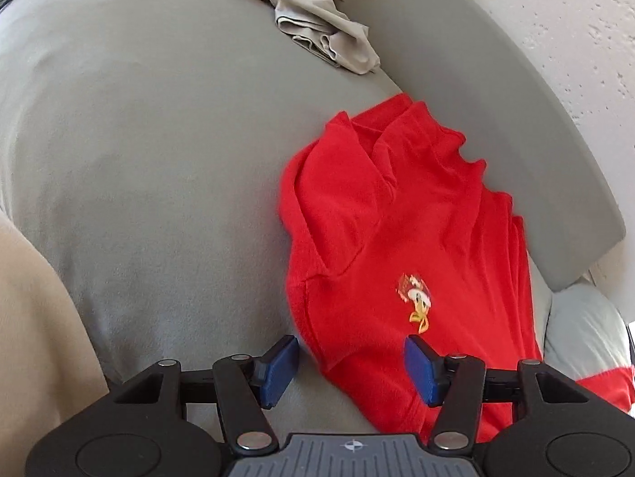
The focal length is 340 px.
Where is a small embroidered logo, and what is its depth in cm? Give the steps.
Location: (412, 289)
Edge pixels: (406, 275), (428, 327)
Size in pixels = √((428 - 406)² + (327 - 275)²) = 56 px
Actual size ≈ 4.6 cm
Distance = focal length · actual size / size in pixels = 340 · 4.6 / 56 = 27.9 cm
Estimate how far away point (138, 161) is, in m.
0.14
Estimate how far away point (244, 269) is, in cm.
16.4
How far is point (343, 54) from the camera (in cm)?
41.6
